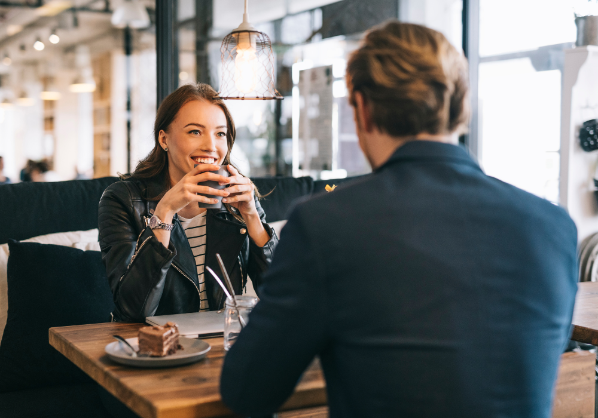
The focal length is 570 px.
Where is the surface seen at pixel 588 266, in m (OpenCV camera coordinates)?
(1.54, 0.31, 3.05)

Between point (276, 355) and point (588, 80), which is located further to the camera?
point (588, 80)

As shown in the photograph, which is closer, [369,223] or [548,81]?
[369,223]

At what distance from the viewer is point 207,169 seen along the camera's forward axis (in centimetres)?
146

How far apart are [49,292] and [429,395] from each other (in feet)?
4.72

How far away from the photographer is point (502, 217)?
0.74 metres

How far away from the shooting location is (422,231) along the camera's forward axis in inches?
27.3

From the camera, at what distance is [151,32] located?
380cm

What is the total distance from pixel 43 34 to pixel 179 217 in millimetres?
2933

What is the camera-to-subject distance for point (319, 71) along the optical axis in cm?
407

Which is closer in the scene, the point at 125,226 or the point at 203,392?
the point at 203,392

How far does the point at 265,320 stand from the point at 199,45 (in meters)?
3.15

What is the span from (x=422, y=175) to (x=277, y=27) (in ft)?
11.2

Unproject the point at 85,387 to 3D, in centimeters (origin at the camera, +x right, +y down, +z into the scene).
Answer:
(-65, 54, 174)

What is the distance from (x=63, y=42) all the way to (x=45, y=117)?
575mm

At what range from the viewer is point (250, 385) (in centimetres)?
73

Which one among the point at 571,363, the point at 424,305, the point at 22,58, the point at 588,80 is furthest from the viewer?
the point at 22,58

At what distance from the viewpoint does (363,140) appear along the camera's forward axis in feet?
2.73

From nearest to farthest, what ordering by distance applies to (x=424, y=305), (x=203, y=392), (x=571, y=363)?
(x=424, y=305) < (x=203, y=392) < (x=571, y=363)

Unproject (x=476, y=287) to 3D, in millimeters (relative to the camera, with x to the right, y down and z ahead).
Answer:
(215, 95, 694)

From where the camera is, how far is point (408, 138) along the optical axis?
2.58ft

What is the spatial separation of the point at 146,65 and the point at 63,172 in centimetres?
109

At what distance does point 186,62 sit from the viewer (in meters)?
3.49
